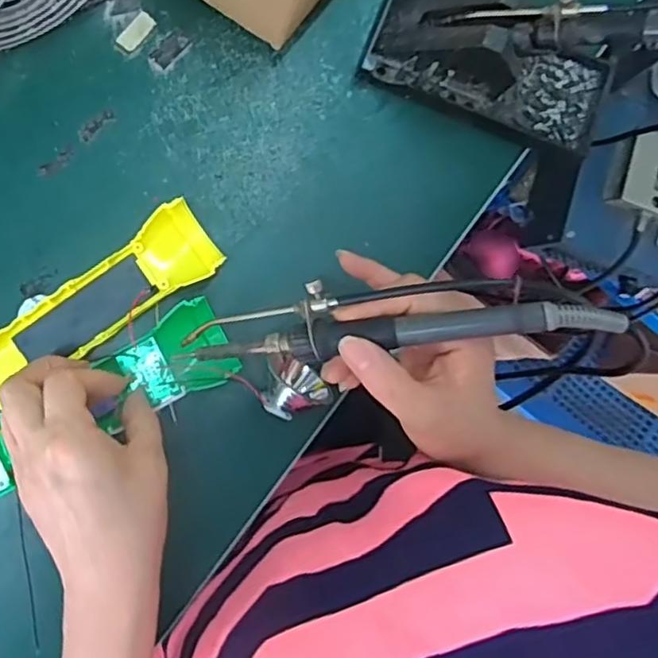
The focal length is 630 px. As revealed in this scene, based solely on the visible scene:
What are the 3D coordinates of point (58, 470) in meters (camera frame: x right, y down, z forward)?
(-0.129, 0.066, 0.294)

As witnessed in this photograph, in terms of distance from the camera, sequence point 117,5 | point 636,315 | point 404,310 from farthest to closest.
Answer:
1. point 636,315
2. point 117,5
3. point 404,310

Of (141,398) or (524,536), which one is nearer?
(524,536)

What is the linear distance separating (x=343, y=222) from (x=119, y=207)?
151 mm

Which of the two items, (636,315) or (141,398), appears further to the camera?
(636,315)

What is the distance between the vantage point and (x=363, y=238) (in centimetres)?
43.7

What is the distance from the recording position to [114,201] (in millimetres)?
394

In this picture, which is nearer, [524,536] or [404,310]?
[524,536]

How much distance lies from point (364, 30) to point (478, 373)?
0.258 meters

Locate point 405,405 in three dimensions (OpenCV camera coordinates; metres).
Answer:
(0.031, 0.032, 0.329)

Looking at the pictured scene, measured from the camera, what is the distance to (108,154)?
393 millimetres

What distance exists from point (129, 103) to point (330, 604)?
312mm

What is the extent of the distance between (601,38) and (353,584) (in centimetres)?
31.5

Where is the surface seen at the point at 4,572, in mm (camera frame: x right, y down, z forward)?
(-196, 144, 377)

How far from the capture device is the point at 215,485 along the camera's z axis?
412 millimetres

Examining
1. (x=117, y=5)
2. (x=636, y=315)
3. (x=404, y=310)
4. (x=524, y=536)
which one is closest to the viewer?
(x=524, y=536)

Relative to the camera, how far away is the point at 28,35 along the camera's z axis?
36.7 centimetres

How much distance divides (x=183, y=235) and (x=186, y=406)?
0.108 metres

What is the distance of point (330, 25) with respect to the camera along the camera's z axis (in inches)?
17.27

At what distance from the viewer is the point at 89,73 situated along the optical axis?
39.1cm

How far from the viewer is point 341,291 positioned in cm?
43.0

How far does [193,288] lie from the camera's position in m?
0.399

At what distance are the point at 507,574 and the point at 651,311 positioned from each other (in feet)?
1.630
